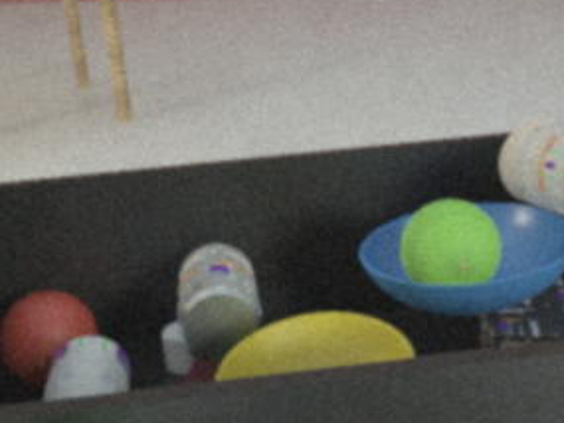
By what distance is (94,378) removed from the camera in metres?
0.65

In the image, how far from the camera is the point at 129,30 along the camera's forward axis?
2805mm

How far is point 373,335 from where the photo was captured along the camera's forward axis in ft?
1.97

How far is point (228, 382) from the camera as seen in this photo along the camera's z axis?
0.43 metres

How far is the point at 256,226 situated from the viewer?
81.1 centimetres

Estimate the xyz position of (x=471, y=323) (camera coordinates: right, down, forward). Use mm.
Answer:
(181, 107, 820)

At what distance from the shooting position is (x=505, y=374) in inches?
17.27

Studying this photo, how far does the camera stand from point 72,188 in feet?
2.56

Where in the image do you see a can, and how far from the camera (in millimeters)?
(216,303), 661 millimeters

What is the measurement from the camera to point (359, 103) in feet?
5.52
